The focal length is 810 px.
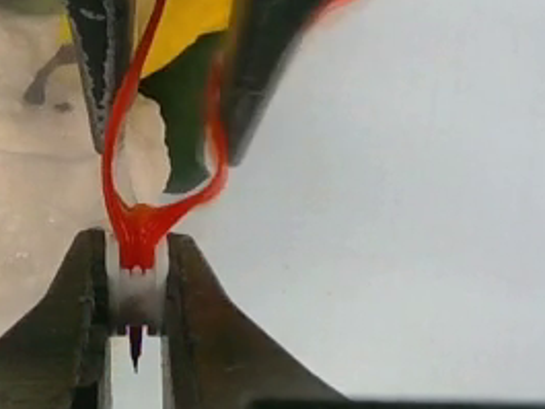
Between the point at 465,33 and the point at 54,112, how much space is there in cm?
37.6

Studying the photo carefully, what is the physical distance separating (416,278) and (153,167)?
1.040 ft

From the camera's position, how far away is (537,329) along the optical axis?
0.563 metres

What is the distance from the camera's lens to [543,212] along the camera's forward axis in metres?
0.564

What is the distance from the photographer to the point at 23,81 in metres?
0.206

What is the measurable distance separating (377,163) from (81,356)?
1.359 feet

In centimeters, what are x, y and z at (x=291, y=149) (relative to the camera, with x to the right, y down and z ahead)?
(0.9, -3.2, 46.5)

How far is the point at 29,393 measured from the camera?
0.256ft

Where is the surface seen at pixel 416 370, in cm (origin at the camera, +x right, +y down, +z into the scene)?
(8.4, 9.9, 51.3)

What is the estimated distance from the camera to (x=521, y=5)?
55.2cm

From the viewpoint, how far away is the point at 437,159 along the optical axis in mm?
518

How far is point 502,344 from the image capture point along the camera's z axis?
548mm

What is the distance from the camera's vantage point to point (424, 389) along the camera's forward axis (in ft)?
1.695

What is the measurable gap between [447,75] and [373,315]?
155 millimetres

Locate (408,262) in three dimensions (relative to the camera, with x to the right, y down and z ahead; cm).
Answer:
(7.9, 3.3, 50.8)

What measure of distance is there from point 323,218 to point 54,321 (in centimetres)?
38.0

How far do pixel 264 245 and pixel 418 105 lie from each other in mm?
134

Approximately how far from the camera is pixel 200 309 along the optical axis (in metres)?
0.108
